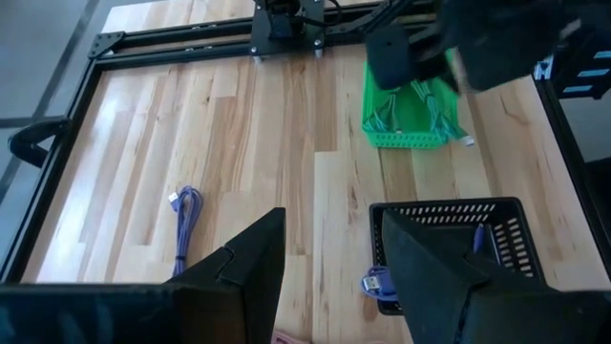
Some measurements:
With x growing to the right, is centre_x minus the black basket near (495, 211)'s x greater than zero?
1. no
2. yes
1. no
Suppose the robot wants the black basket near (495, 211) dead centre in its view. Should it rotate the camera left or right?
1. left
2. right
2. right
